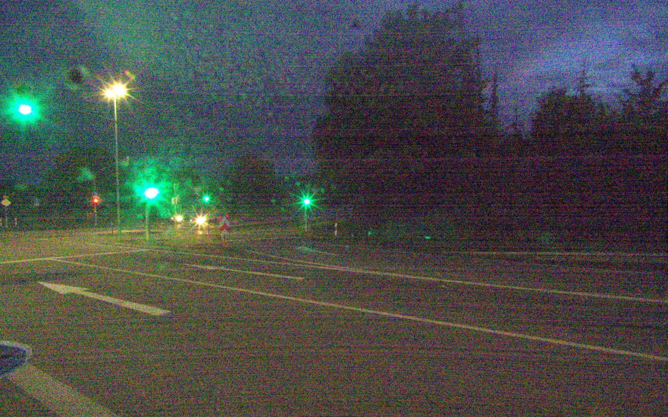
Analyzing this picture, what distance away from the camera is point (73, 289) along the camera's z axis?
7.01m

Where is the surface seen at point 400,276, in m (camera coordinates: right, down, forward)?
(1.70, 1.52, 8.82)

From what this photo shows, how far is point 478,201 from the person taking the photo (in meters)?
17.1

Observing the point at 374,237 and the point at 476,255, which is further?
the point at 374,237

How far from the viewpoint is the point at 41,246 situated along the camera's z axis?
1610cm

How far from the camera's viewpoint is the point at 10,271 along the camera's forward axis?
905 centimetres

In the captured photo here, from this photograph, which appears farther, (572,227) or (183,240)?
(183,240)

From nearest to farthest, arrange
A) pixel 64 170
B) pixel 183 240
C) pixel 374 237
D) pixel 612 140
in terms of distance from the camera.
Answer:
pixel 612 140 < pixel 183 240 < pixel 374 237 < pixel 64 170

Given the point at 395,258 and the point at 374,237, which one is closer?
the point at 395,258

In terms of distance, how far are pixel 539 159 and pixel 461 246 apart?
17.1 feet

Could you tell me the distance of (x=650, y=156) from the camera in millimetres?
14527

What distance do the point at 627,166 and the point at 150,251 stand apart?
20.0 meters

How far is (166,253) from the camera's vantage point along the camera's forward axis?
1315 centimetres

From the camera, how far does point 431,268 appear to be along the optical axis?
10.1m

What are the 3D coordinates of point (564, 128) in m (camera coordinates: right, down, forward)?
(11.82, -4.27, 17.55)

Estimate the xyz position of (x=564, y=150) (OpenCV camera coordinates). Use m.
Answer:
(11.88, -3.19, 17.65)

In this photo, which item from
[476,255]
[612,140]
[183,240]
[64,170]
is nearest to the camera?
[476,255]

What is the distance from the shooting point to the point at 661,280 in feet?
27.4

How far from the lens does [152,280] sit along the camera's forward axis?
7896 millimetres

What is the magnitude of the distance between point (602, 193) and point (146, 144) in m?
21.5

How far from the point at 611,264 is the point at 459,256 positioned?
5.07 m

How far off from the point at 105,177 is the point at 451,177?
52.4m

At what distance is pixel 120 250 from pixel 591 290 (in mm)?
15936
